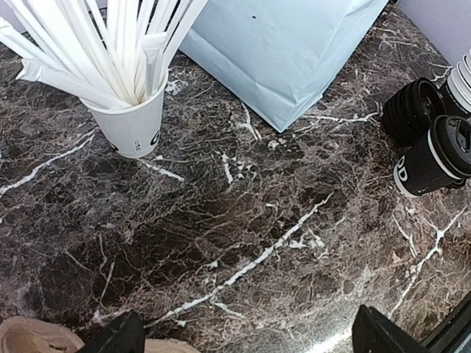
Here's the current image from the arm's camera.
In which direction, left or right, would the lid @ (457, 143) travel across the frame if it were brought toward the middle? left
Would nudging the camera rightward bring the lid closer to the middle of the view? yes
